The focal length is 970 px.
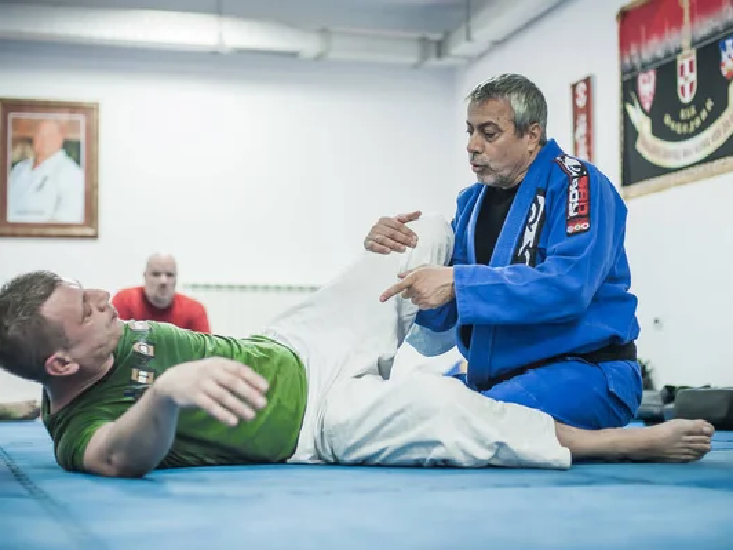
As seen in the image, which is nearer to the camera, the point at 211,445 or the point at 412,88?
the point at 211,445

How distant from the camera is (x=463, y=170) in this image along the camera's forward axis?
8406 mm

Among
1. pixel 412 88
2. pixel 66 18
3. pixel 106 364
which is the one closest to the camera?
pixel 106 364

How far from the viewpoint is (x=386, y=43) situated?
8.00m

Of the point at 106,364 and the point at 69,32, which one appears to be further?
the point at 69,32

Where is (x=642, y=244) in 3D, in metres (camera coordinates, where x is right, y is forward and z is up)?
(1.67, 5.90, 0.18)

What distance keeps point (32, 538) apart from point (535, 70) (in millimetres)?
6384

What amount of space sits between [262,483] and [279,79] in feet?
21.2

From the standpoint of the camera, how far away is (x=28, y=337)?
7.10 ft

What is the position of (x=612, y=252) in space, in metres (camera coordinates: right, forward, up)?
(0.69, 2.72, 0.06)

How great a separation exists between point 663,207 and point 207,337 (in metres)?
3.84

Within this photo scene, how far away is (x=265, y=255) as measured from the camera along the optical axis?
8018 mm

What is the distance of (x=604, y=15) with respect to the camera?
638 cm

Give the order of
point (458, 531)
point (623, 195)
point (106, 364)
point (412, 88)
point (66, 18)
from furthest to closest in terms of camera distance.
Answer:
1. point (412, 88)
2. point (66, 18)
3. point (623, 195)
4. point (106, 364)
5. point (458, 531)

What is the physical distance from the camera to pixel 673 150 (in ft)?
18.4

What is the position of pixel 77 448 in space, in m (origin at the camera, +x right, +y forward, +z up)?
(-0.67, 2.24, -0.40)

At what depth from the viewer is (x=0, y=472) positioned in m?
2.42

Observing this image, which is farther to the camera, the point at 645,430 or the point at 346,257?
the point at 346,257

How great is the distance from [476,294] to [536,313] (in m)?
0.17

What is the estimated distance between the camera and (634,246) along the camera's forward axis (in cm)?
599

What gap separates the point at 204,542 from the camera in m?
1.44

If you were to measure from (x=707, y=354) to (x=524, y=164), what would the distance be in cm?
286

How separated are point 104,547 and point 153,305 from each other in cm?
532
